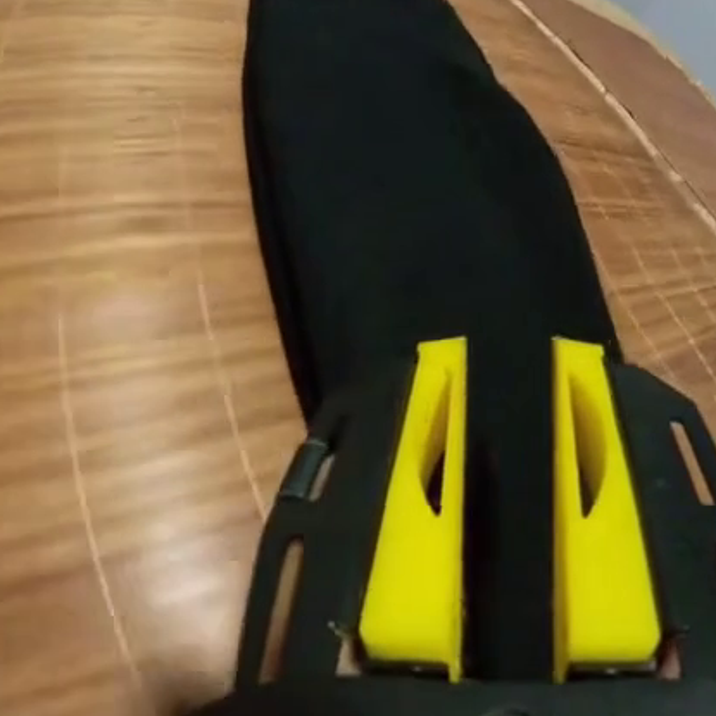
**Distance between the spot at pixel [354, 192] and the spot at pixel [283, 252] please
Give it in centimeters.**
Approximately 6.9 cm.

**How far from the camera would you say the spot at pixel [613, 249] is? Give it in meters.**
The spot at pixel [613, 249] sits about 0.462 m away.

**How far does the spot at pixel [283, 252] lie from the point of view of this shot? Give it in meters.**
Depth: 0.301 m.

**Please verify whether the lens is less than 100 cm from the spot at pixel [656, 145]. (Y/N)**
Y

